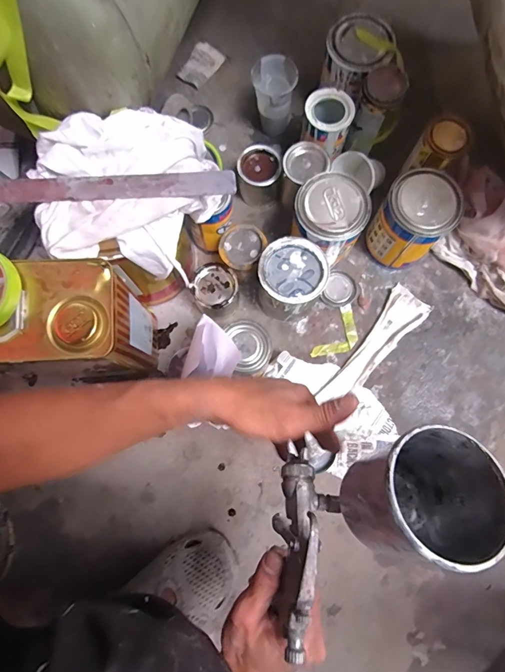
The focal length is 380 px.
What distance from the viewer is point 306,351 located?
63.3cm

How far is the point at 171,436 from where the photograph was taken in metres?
0.605

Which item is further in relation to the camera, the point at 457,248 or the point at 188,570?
the point at 457,248

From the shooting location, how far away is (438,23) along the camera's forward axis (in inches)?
30.24

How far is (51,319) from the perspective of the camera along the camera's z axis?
15.20 inches

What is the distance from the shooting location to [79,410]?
0.299 metres

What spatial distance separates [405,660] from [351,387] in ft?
1.279

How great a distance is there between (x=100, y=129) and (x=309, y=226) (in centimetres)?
28.4

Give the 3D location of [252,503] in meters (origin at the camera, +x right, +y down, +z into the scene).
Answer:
(0.000, 0.256, 0.583)

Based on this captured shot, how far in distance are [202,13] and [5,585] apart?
1077 millimetres

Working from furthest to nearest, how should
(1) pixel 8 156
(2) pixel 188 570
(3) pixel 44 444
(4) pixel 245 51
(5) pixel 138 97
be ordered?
(4) pixel 245 51 → (1) pixel 8 156 → (2) pixel 188 570 → (5) pixel 138 97 → (3) pixel 44 444

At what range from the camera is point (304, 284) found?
1.783 ft

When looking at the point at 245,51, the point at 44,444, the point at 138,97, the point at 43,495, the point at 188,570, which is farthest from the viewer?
the point at 245,51

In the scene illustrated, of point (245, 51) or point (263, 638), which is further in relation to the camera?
point (245, 51)

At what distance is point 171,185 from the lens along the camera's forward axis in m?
0.431

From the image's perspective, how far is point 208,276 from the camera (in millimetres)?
598

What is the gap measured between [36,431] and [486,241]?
26.06 inches

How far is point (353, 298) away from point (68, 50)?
49.6 cm

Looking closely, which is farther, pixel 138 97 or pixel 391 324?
pixel 391 324

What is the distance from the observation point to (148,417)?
31.3 centimetres

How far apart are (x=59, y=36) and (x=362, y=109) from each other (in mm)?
434

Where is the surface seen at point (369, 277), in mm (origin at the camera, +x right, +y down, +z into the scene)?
(204, -102, 661)

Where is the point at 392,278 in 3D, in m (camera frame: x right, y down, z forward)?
(0.243, -0.099, 0.660)
